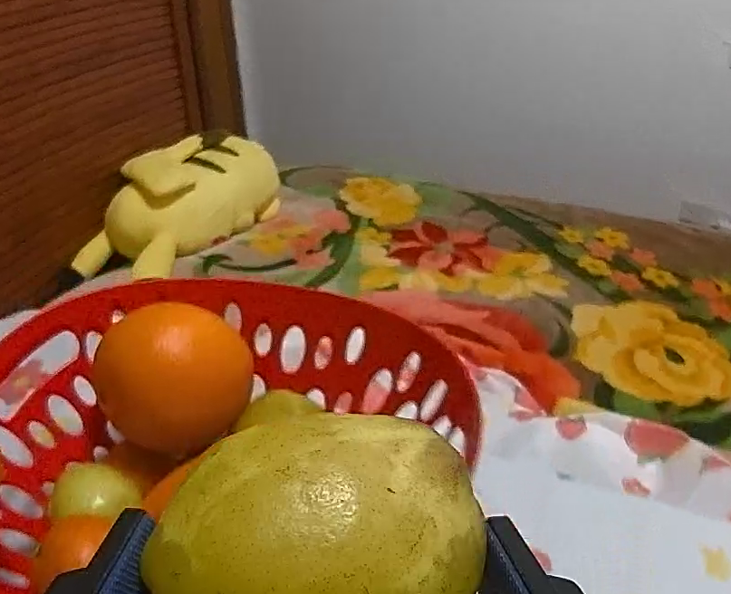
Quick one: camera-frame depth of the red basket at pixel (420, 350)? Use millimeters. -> About 268 millimeters
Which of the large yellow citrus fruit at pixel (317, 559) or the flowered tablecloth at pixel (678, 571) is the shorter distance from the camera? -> The large yellow citrus fruit
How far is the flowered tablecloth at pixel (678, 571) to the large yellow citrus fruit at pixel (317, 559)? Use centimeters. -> About 26.2 centimeters
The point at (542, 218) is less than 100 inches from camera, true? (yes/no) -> Yes
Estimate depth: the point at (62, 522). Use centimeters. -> About 17.8 centimeters
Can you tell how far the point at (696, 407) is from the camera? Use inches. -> About 28.7 inches
